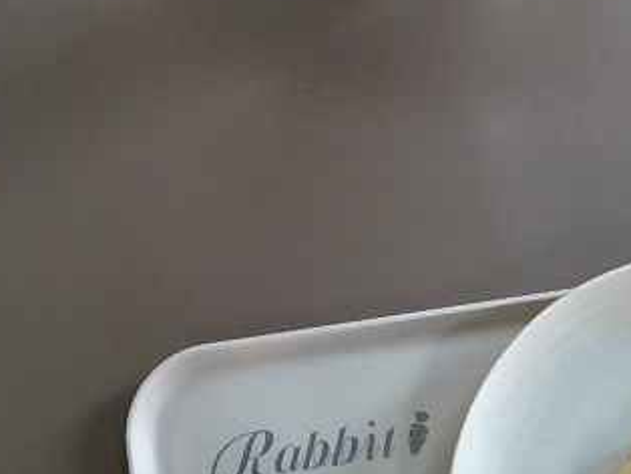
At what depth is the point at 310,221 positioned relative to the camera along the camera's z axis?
1.256 ft

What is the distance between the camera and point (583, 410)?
13.89 inches

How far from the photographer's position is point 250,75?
0.40 m

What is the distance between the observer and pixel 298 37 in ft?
1.33

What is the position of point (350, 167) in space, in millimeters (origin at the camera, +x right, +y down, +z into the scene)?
(14, -28, 389)

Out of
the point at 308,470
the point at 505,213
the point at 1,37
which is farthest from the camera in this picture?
the point at 1,37

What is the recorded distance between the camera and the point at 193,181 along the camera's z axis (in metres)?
0.39

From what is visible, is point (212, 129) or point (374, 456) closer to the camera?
point (374, 456)

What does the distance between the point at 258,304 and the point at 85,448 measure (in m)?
0.09

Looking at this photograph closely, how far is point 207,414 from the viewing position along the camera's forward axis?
1.179 ft

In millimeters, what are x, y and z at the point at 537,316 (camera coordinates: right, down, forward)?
(80, 29, 339)

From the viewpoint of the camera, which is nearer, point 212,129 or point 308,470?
point 308,470

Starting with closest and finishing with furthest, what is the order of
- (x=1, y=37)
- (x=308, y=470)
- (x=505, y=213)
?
(x=308, y=470) → (x=505, y=213) → (x=1, y=37)

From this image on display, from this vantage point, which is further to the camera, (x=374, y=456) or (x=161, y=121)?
(x=161, y=121)

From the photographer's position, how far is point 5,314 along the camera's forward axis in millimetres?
376

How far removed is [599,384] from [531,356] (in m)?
0.03

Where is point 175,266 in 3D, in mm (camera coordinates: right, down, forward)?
(-57, 12, 379)

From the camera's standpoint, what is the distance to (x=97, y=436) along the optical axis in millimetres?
361

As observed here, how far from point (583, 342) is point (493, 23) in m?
0.14

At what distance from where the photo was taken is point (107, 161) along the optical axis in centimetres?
39.3

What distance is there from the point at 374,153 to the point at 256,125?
0.05m

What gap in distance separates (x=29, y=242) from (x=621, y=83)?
0.25 m

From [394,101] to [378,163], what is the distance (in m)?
0.03
